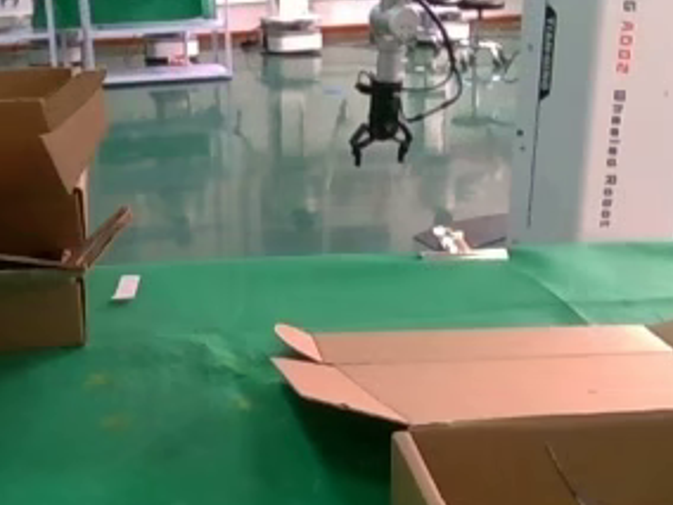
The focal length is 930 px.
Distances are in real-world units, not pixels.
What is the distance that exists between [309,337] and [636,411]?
21.5 cm

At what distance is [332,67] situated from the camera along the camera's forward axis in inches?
230.37

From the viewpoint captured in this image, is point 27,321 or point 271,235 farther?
point 271,235

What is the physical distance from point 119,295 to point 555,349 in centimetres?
33.3

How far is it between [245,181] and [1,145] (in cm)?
324.8

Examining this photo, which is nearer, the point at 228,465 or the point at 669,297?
the point at 228,465

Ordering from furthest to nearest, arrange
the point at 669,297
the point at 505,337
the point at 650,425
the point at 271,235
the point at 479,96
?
the point at 479,96 > the point at 271,235 > the point at 669,297 > the point at 505,337 > the point at 650,425

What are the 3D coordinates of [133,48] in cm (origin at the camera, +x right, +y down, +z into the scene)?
(-126.1, -127.4, 570.4)

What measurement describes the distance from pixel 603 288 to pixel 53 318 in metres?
0.429

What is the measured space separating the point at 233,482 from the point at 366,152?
12.195 ft

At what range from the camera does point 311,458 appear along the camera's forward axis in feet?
1.713

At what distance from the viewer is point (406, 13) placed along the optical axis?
373.9cm

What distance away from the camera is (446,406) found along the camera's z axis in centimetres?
48.0

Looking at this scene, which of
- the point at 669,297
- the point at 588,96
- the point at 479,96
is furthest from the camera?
the point at 479,96

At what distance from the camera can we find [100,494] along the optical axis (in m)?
0.480

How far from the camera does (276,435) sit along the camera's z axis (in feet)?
1.782

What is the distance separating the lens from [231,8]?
5.957m

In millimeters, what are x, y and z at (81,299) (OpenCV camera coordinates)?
(-180, 34, 640)

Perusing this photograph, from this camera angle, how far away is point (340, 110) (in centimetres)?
490.5

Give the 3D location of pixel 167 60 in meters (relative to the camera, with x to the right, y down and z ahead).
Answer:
(-1.046, -1.187, 5.679)

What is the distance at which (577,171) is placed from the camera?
190.7 centimetres

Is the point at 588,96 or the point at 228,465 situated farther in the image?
the point at 588,96

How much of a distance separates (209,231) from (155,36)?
275.6 centimetres
